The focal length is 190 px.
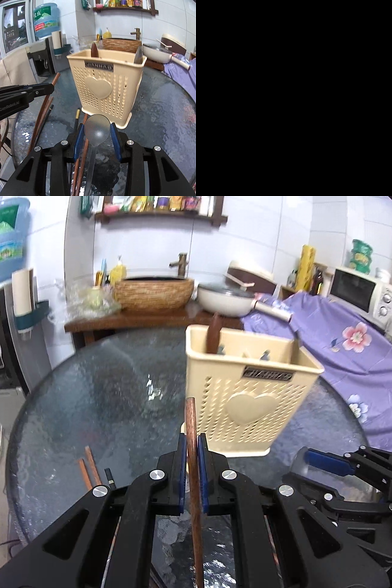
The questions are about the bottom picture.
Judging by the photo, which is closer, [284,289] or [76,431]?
[76,431]

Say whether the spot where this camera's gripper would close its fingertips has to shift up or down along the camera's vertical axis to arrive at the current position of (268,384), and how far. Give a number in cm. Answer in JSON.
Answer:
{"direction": "up", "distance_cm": 4.1}

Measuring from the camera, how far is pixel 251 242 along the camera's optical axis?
87.5 centimetres

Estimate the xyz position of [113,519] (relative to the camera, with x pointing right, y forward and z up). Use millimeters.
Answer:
(-34, 58, -54)

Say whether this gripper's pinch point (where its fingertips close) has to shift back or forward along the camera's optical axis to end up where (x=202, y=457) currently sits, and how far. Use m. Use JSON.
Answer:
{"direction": "back", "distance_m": 0.037}

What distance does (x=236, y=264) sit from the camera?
835mm

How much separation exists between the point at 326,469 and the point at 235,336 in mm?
175

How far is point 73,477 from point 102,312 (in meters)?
0.707

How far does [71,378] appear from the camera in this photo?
340mm

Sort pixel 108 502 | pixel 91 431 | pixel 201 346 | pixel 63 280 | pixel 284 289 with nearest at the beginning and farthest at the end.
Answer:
1. pixel 108 502
2. pixel 201 346
3. pixel 91 431
4. pixel 63 280
5. pixel 284 289

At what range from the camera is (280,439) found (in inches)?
11.14

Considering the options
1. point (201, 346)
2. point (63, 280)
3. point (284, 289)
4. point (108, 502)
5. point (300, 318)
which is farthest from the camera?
point (284, 289)

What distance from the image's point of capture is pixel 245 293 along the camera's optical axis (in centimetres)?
74.0

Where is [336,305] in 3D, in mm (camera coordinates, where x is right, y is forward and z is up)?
(773, 716, 471)

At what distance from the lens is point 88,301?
2.081ft

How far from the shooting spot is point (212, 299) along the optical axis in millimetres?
724

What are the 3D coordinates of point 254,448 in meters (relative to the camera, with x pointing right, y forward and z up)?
(0.083, 0.244, -0.080)

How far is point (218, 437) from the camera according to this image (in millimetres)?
219

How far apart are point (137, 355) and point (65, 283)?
550mm

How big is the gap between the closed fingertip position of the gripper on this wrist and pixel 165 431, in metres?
0.152

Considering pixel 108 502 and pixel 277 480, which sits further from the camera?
pixel 277 480

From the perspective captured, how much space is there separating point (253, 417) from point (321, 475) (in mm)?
177

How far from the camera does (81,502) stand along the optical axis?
5.4 centimetres

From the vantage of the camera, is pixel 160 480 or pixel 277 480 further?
pixel 277 480

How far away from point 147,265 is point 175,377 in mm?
906

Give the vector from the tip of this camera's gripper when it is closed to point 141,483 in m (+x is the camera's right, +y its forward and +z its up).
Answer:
(-0.020, -0.060, -0.006)

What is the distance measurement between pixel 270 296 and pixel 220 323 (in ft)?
2.800
